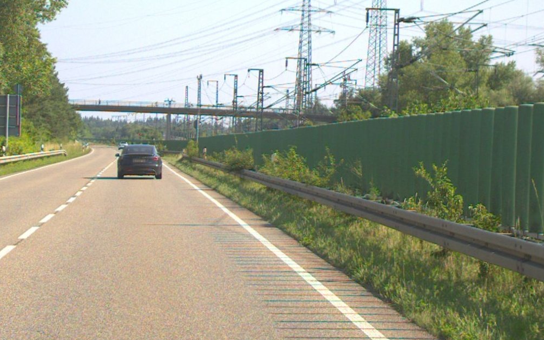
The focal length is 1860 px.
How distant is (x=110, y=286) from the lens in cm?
1939

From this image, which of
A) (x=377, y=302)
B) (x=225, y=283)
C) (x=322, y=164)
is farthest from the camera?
(x=322, y=164)

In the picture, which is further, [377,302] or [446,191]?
[446,191]

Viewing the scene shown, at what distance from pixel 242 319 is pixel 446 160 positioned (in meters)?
8.36

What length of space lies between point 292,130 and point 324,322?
35625mm

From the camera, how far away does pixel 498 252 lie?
18.1 meters

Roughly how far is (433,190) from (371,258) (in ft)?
7.92

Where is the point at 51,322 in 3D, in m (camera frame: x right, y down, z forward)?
(-1.83, 1.26, 15.36)

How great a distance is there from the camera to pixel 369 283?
20405 mm

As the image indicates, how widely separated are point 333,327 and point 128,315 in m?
1.90

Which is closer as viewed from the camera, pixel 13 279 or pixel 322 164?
pixel 13 279

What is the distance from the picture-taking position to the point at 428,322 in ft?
52.2

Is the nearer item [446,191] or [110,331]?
[110,331]

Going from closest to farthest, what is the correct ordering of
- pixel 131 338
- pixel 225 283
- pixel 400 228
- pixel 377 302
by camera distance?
pixel 131 338 < pixel 377 302 < pixel 225 283 < pixel 400 228

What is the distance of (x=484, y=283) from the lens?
18411 mm

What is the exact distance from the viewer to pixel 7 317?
620 inches

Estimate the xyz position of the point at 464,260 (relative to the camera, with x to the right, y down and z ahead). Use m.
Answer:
(2.17, 1.01, 21.25)

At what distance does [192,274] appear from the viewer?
21.2 m

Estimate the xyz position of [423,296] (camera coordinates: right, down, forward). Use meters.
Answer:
(1.40, 1.17, 17.45)

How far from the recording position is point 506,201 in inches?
777

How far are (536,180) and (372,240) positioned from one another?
8.28m

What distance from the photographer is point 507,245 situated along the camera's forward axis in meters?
17.7

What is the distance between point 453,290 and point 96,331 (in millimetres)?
3875
